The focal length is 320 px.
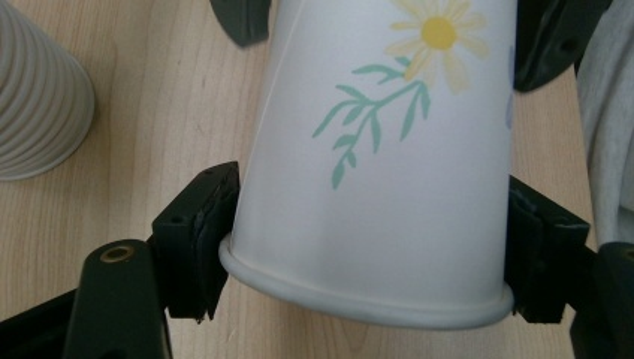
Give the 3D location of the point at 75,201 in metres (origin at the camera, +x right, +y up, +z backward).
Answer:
(-0.114, -0.011, -0.152)

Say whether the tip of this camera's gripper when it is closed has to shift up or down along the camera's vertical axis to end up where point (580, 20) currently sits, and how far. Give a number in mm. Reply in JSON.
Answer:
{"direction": "up", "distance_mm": 37}

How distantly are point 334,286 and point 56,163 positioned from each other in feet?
0.527

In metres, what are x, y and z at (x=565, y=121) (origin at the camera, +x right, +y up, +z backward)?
(0.138, 0.031, -0.176)

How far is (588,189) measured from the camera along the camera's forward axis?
0.557 feet

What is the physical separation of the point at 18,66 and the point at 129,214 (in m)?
0.071

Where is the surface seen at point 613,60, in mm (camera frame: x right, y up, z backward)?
(172, 68, -186)

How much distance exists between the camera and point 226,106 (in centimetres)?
16.5

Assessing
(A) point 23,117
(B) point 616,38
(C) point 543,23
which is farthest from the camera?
(B) point 616,38

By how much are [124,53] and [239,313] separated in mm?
144

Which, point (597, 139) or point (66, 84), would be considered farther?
point (597, 139)

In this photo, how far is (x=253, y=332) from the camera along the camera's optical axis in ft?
0.477

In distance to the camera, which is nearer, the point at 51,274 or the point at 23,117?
the point at 23,117

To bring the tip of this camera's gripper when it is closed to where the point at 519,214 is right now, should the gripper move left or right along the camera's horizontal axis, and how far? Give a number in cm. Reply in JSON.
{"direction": "right", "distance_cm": 3.3}

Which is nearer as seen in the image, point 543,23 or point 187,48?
point 543,23

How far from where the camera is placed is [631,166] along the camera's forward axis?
6.86 inches

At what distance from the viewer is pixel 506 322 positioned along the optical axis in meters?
0.153

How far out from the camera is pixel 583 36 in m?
0.062

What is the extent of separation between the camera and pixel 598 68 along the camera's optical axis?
0.615 ft

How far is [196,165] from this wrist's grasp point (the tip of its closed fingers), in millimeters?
84

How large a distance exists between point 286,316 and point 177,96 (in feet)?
0.397

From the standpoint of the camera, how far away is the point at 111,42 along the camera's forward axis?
16.8 cm

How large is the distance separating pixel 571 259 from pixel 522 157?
12.5 centimetres

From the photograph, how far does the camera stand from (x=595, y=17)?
0.062 meters

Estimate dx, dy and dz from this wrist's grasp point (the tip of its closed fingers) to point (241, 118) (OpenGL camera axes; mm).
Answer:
(-48, 37, -52)

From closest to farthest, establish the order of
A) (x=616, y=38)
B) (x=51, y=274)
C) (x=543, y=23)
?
(x=543, y=23), (x=51, y=274), (x=616, y=38)

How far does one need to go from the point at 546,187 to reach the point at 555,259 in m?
0.128
